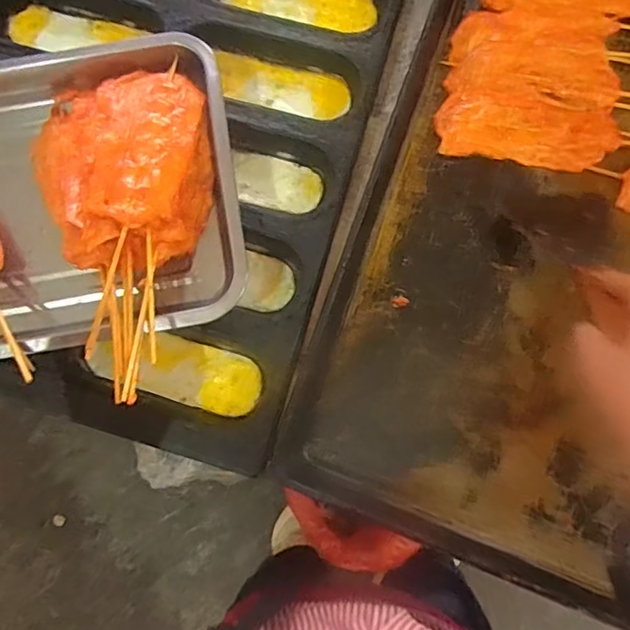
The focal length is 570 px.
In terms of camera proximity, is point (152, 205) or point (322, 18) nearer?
point (152, 205)

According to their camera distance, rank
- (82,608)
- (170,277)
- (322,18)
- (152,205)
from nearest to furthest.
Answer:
1. (152,205)
2. (170,277)
3. (322,18)
4. (82,608)

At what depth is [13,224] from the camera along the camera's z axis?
51.1cm

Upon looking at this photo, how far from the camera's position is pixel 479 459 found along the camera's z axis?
481mm

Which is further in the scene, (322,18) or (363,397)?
(322,18)

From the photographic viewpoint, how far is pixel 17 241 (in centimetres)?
50.7

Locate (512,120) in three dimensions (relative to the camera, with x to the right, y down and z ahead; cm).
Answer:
(19.1, -18.9, 52.8)

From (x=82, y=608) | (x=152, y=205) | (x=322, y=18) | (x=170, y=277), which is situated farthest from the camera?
(x=82, y=608)

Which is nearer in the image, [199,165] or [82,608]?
[199,165]

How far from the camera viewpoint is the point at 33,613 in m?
1.18

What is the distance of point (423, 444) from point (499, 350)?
105mm

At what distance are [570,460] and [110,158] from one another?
44.7 cm

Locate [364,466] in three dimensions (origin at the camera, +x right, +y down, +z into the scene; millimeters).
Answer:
(42, 126, 492)

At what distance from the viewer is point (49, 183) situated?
48.9cm

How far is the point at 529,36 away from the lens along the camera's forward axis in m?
0.54

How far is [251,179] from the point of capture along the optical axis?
53.6 cm

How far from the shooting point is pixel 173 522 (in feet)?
3.98

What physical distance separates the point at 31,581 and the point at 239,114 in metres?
1.09

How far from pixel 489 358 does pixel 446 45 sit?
1.044 ft

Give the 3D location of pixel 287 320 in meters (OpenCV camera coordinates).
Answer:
(-0.024, 0.003, 0.483)

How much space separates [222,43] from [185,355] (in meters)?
0.30

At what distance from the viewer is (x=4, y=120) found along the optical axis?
1.691 ft

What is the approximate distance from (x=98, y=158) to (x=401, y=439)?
1.127 ft
